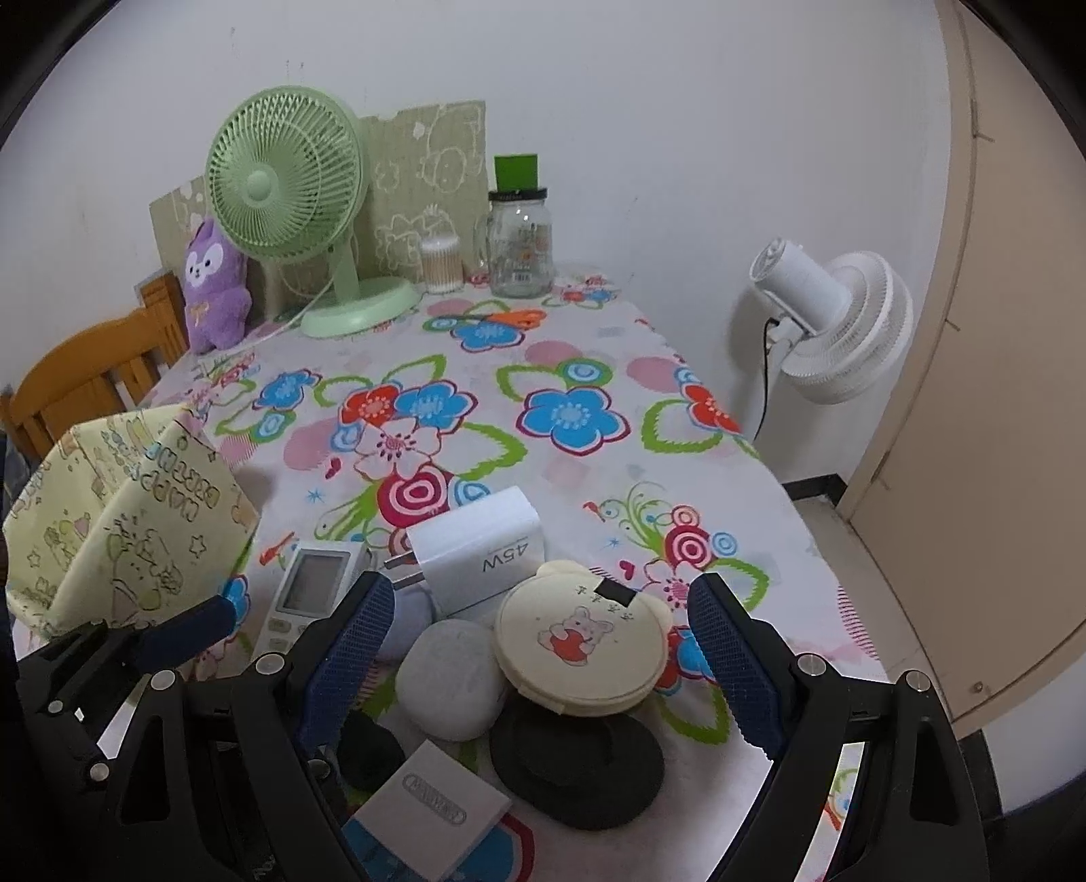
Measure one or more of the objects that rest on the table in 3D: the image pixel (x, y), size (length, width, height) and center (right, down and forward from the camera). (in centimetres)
- white round case: [569, 648]; [6.9, 6.9, 2.9]; [1.7, 8.3, 15.9] cm

